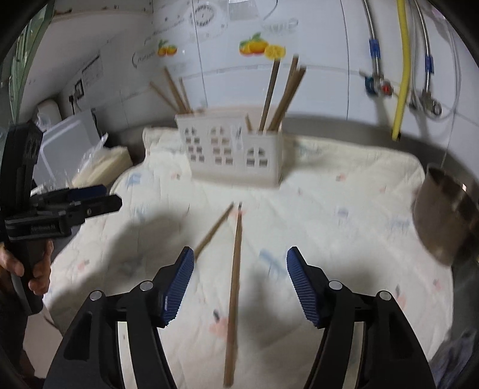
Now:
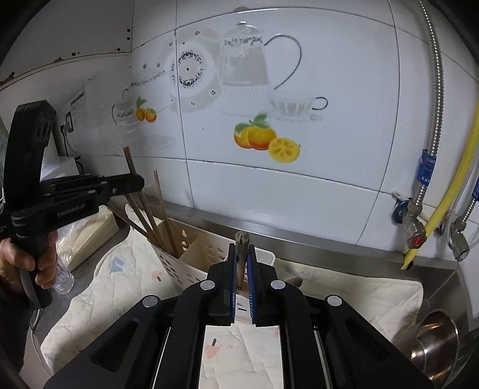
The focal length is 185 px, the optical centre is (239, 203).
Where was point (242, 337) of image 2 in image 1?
[268, 201]
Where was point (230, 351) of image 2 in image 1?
[259, 211]
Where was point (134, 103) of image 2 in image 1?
[156, 46]
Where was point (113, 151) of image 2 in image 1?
[130, 93]
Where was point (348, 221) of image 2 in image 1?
[333, 97]
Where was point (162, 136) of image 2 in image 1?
[181, 62]
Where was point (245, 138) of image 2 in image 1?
[247, 49]
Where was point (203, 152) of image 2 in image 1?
[216, 65]
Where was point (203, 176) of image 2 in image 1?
[216, 84]
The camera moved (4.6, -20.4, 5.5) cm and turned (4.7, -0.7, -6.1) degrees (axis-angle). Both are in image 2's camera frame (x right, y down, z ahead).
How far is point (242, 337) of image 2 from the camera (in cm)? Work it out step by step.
In image 1: (268, 201)
Lens distortion: too large to triangulate
Depth by eye: about 25.2 cm
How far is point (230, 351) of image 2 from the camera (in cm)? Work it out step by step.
In image 1: (259, 211)
Lens distortion: too large to triangulate
Depth by eye: about 23.0 cm
